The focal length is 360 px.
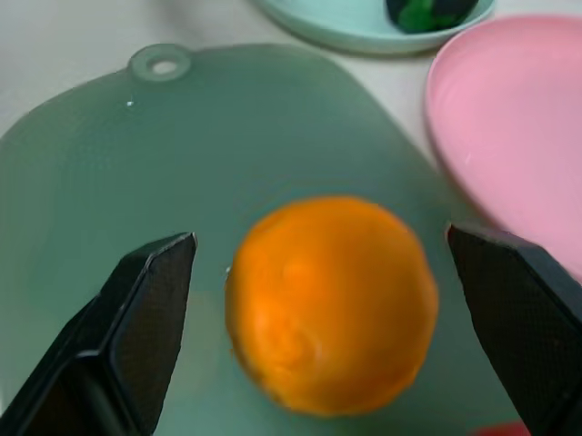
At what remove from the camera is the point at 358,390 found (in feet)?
0.30

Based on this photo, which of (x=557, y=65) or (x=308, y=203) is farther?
(x=557, y=65)

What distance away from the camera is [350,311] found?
0.10 metres

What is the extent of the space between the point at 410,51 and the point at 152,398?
24.7cm

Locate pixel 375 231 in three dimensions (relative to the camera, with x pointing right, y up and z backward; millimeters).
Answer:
(27, -4, -109)

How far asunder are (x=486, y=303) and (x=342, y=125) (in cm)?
14.5

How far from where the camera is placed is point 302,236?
10.7 cm

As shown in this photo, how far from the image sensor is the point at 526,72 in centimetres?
23.7

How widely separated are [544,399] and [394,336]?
3.7 cm

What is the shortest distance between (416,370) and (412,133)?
0.473ft

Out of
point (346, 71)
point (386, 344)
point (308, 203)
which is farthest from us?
point (346, 71)

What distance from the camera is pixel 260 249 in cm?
10.6

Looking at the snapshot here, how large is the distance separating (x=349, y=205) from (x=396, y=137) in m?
0.11

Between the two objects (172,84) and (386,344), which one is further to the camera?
(172,84)

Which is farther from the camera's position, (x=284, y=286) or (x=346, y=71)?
(x=346, y=71)

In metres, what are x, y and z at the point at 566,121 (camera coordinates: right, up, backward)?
(0.172, 0.059, -0.219)

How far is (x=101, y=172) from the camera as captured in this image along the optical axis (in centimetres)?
17.9

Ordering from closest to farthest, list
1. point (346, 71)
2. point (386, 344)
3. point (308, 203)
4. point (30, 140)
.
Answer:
point (386, 344) → point (308, 203) → point (30, 140) → point (346, 71)

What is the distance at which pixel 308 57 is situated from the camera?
0.23 meters

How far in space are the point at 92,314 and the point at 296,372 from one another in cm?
5.1

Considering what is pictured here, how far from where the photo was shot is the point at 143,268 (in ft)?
0.23

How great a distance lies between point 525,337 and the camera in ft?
0.22

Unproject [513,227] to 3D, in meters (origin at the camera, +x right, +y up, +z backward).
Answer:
(0.109, -0.005, -0.172)
